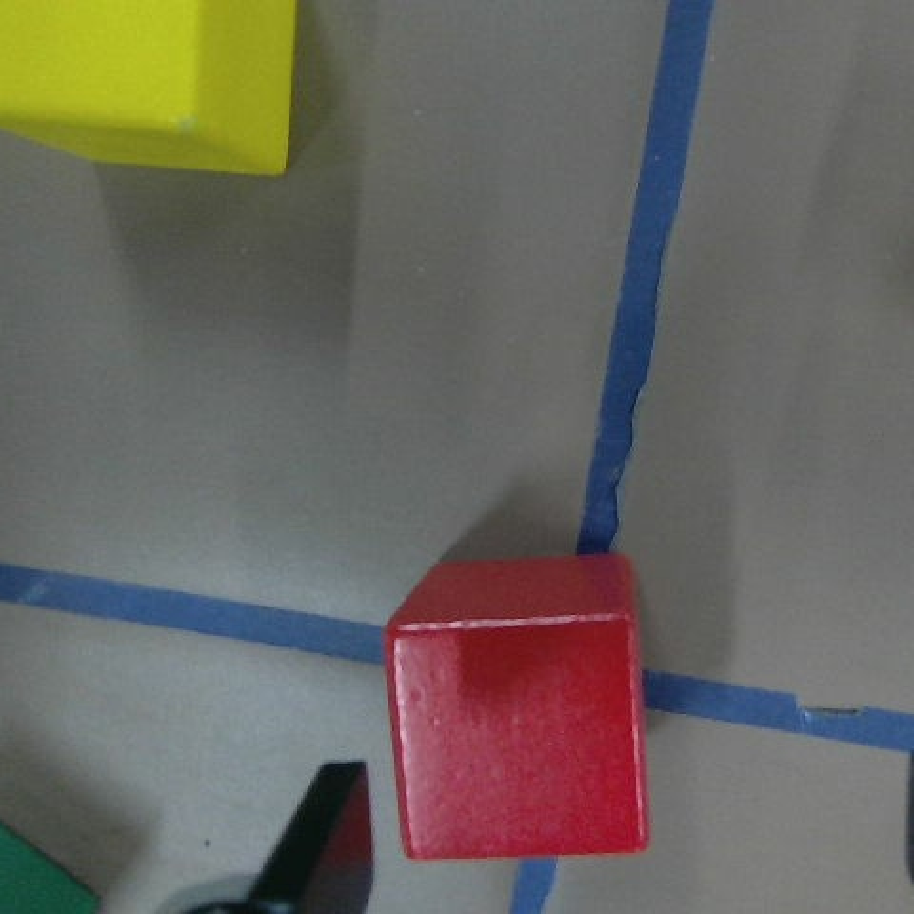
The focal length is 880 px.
Input: side-to-side offset of the yellow cube from fingertips
(A) right by 8cm
(B) left by 8cm
Output: B
Input: Looking at the wrist camera feed, what's the up/down separation between the yellow cube and the gripper's pointing line?
(A) up by 13cm
(B) down by 13cm
Output: A
Input: Measure how far the red block at <511, 655> sits above or below the gripper's centerline in the wrist view. No need to be exact.
Output: up by 2cm
Input: Lateral offset direction of the red block at <511, 655> relative to the TCP: left or right?
(A) right
(B) left
Output: B
Input: What depth would a depth sensor at the camera report for the red block at <511, 655>?
(A) 17cm
(B) 9cm
Output: A
